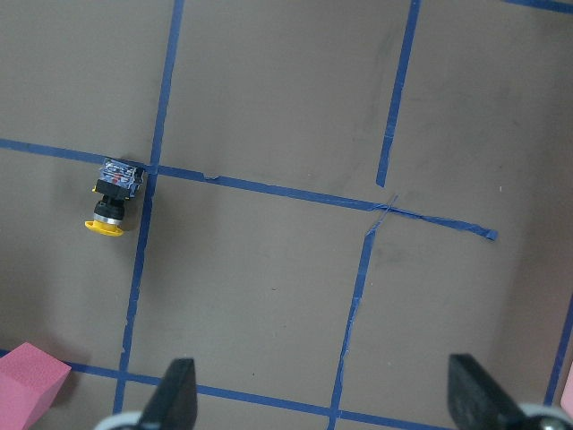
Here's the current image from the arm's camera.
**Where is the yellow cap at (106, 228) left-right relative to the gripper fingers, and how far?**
Left by 20.0 cm

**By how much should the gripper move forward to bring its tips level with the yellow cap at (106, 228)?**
26.6 cm

